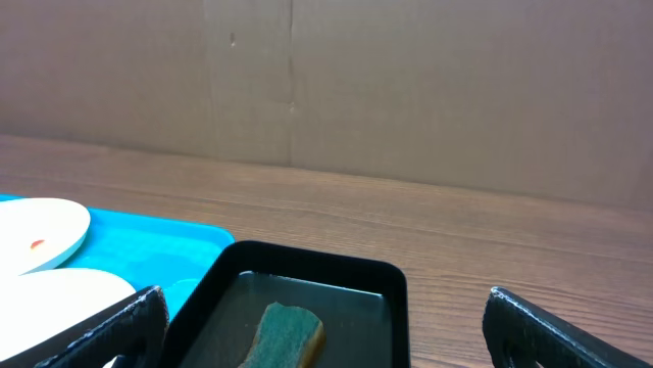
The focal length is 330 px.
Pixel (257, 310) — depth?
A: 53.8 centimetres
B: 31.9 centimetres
B
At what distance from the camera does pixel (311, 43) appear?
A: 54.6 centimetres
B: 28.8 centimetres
A
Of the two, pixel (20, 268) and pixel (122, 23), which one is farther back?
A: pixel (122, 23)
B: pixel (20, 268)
A
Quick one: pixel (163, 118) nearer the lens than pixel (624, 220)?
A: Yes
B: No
B
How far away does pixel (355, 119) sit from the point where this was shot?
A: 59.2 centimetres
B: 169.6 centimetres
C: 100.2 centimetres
A
